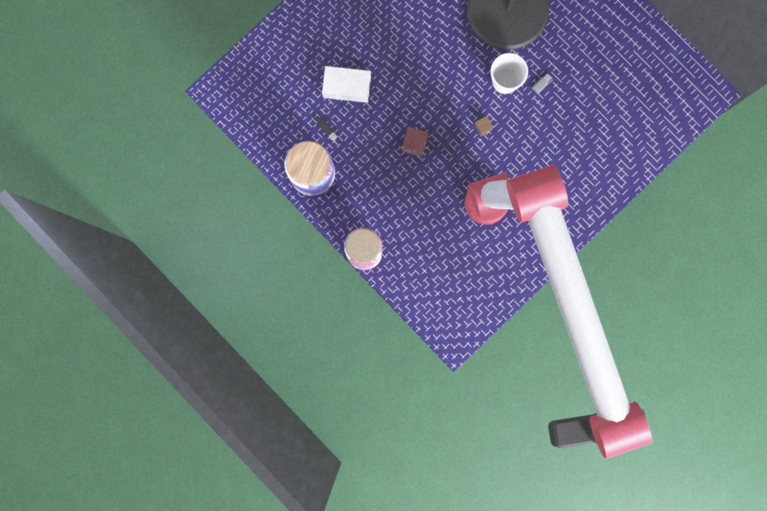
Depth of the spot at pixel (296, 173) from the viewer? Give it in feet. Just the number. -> 6.7
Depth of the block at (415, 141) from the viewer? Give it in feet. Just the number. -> 7.0
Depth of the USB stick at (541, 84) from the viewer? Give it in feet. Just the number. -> 7.2
